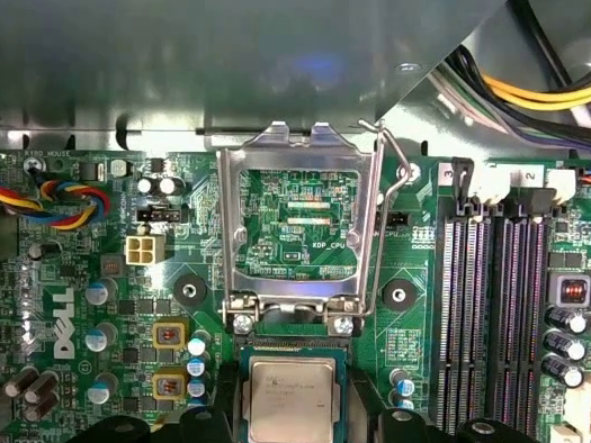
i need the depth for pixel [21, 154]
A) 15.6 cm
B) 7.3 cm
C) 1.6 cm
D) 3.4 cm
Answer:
A
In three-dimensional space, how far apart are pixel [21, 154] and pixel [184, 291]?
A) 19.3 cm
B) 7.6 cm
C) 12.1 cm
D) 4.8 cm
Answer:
B
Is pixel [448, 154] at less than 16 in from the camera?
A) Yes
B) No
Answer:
A
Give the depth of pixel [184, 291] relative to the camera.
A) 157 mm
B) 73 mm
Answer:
A
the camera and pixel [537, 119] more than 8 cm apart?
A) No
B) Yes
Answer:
B
